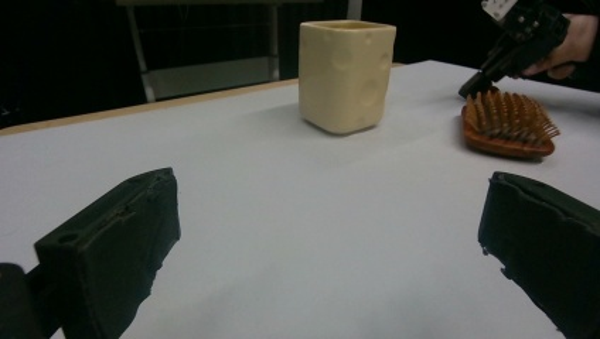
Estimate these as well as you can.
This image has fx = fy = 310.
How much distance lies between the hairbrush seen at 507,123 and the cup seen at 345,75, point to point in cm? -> 16.9
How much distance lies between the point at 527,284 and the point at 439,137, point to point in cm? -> 29.7
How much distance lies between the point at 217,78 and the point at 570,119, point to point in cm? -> 168.7
